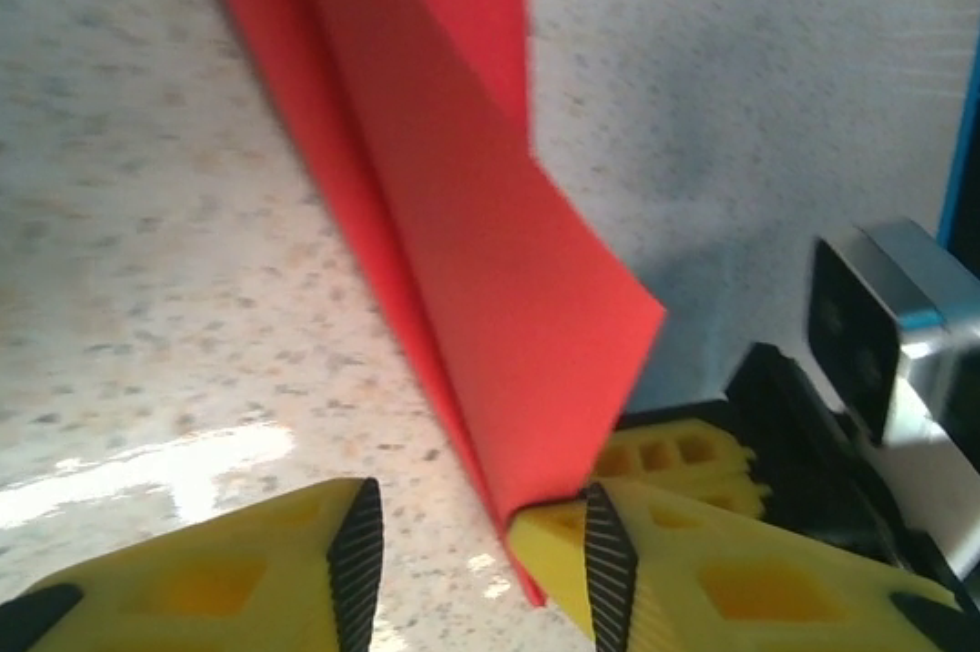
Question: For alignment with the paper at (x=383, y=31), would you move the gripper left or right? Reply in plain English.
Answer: For alignment with the paper at (x=383, y=31), the direction of travel is left.

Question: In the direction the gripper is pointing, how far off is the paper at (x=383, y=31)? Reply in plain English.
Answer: The approach depth from the fingertips to the paper at (x=383, y=31) is about 5.5cm.

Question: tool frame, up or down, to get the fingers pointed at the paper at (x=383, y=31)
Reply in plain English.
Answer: In the gripper's own frame, the vertical direction toward the paper at (x=383, y=31) is up.

